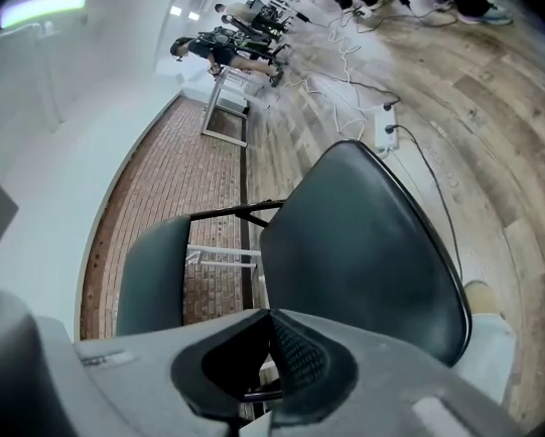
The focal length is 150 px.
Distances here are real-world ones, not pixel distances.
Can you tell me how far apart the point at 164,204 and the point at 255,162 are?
3.718ft

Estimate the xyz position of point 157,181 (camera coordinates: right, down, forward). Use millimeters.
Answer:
(-1188, -410, 1353)

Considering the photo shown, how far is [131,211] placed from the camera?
1.078m

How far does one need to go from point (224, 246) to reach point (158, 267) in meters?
1.138

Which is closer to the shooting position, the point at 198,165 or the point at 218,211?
the point at 218,211

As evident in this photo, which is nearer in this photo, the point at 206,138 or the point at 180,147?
the point at 180,147

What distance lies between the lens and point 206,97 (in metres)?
2.483

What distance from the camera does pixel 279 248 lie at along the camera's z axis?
36.5 centimetres

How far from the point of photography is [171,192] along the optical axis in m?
1.384

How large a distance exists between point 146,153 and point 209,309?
1810 millimetres

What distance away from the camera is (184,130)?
190.1cm

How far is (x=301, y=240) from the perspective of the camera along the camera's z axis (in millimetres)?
298

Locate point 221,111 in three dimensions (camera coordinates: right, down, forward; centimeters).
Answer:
(-100.4, -214.6, 265.4)

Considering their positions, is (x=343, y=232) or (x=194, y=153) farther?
(x=194, y=153)

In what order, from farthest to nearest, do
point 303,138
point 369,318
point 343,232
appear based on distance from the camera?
point 303,138
point 343,232
point 369,318

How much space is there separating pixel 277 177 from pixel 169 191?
1.092 metres

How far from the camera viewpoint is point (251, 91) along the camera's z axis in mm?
2786

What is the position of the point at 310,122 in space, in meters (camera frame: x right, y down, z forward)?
(0.275, -0.695, 1.003)

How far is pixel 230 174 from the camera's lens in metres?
1.924

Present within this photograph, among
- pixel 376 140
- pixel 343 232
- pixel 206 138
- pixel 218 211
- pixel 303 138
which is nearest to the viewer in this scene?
pixel 343 232

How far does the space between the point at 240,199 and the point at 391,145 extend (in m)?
1.565

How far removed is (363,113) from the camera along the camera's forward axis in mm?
637

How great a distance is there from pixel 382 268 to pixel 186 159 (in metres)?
2.076
